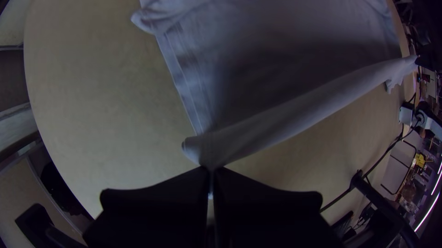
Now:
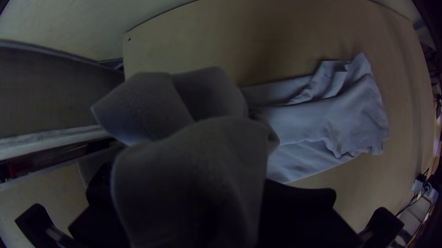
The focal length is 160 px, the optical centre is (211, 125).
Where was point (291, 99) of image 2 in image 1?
out of view
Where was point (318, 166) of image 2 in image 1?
[205, 52]
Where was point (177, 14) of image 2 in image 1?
out of view
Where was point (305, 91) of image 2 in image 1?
out of view
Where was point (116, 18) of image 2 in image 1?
out of view
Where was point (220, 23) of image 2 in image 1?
out of view
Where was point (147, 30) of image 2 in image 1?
out of view
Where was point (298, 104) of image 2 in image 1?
out of view
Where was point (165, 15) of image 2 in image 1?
out of view
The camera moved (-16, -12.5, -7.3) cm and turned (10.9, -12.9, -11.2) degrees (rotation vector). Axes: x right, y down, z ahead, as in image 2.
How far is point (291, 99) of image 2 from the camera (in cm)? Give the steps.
In image 1: out of view, so can't triangulate
Depth ~ 25.2 cm
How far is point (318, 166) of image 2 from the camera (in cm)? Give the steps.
In image 1: (205, 52)
Lens distortion: too large to triangulate
Depth ~ 24.9 cm
